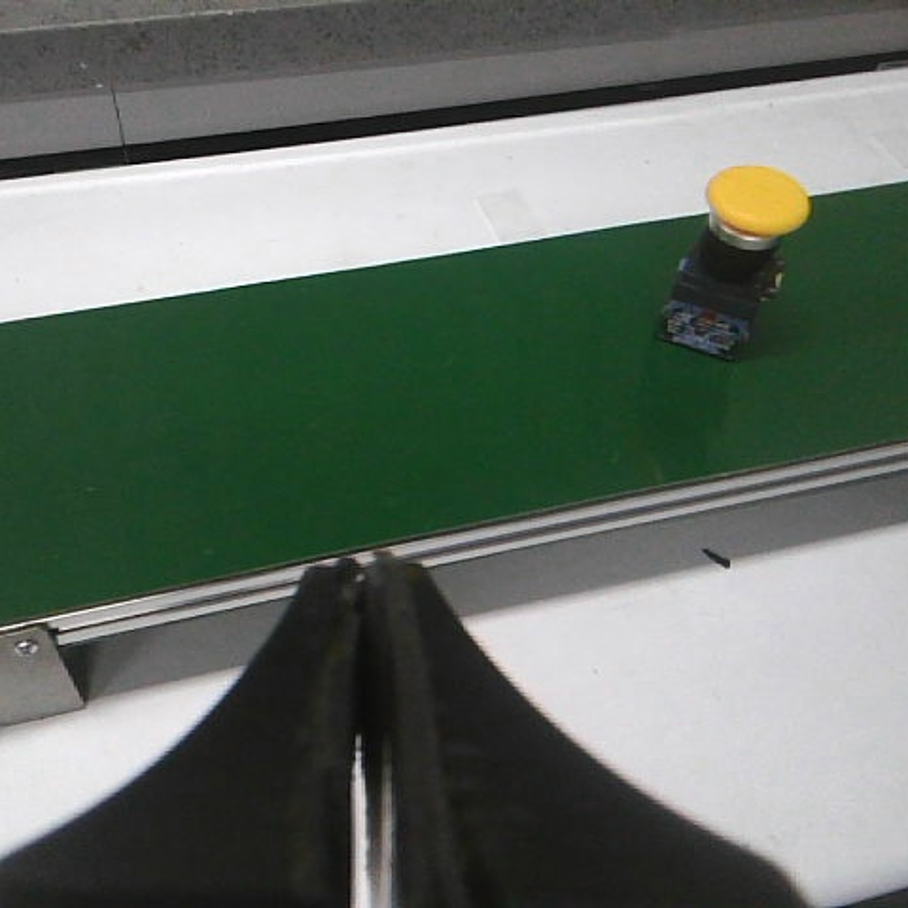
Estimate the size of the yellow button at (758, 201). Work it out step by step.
True span ≈ 3.6 cm
Edges: (708, 201), (808, 201)
Span in the image = 808 - 708 = 100 px
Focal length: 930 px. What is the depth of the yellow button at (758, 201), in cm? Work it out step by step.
Distance = focal length · true span / span in the image = 930 · 3.6 / 100 = 33.5 cm
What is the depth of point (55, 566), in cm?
33.4
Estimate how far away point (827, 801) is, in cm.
35.6
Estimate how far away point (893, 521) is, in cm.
43.5
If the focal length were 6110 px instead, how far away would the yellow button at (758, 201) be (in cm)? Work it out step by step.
Distance = focal length · true span / span in the image = 6110 · 3.6 / 100 = 220.0 cm
